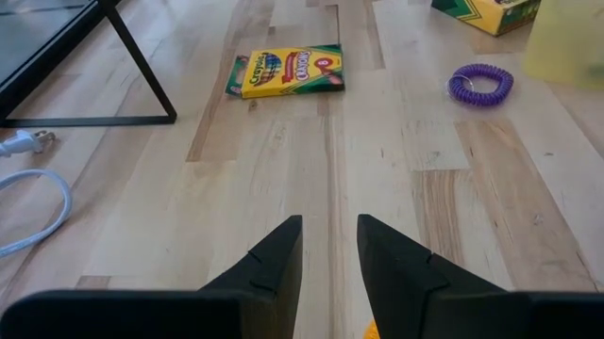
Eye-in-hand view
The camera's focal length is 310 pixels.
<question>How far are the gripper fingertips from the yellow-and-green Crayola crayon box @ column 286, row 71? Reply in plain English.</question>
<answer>About 226 millimeters from the yellow-and-green Crayola crayon box @ column 286, row 71.</answer>
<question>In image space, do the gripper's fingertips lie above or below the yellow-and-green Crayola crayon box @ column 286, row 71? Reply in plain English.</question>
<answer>In the frame, the gripper's fingertips are below the yellow-and-green Crayola crayon box @ column 286, row 71.</answer>
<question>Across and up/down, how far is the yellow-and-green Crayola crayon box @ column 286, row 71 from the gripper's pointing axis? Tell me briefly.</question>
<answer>Move the gripper 29 millimeters left and 47 millimeters up.</answer>
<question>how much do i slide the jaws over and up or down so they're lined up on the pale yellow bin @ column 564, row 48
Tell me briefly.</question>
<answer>Move the gripper 189 millimeters right and 66 millimeters up.</answer>
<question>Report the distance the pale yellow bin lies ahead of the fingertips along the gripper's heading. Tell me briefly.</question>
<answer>The pale yellow bin: 154 millimeters.</answer>
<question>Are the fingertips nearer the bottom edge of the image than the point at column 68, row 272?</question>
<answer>No.</answer>
